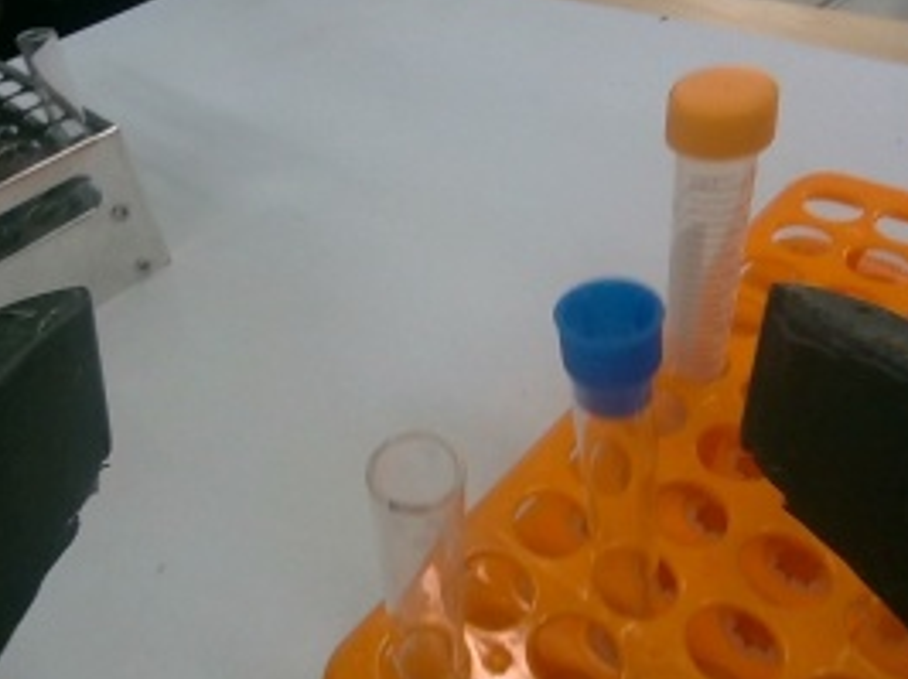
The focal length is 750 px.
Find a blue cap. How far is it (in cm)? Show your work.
Location: (609, 308)
Endpoints: (607, 281), (607, 414)
Apparent size = 414 − 281 = 133 px
Physical size ≈ 2.2 cm
Distance = focal length × physical size ÷ apparent size = 750 × 2.2 ÷ 133 = 12.4 cm
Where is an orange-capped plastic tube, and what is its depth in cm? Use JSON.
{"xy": [721, 121], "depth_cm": 14.5}
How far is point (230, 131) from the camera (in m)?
0.45
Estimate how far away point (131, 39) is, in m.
0.58
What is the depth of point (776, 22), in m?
0.49
